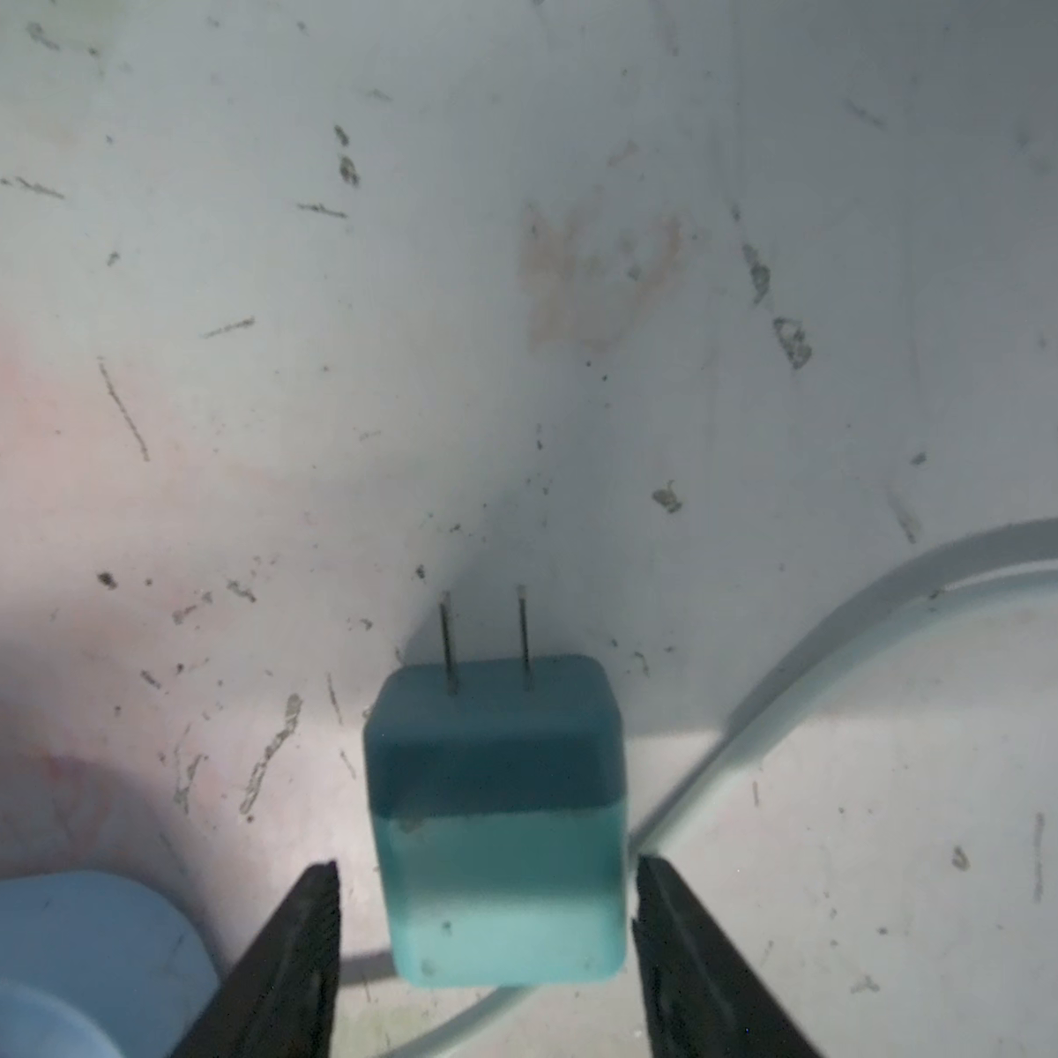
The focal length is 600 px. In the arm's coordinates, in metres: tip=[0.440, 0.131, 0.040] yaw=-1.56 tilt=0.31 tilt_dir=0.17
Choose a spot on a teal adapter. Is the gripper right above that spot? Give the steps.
Teal adapter: pixel (496, 825)
Spot straight below the gripper: (476, 884)
Error right in the picture: about 0.003 m
Error up in the picture: about 0.010 m
Picture right, in the arm's axes = (cos(yaw), sin(yaw)) = (cos(-1.56), sin(-1.56)) = (0.011, -1.000)
Picture up, in the arm's axes = (-sin(yaw), cos(yaw)) = (1.000, 0.011)
Move = error right * picture right + error up * picture up = 0.003 * (0.011, -1.000) + 0.010 * (1.000, 0.011) = (0.010, -0.003) m
Goal = tip + move = (0.440, 0.131) + (0.010, -0.003) = (0.450, 0.128) m
Distance to move = sqrt(0.010^2 + (-0.003)^2) = 0.010 m
Lined up (within 0.02 m)? 0.010 < 0.02, so yes
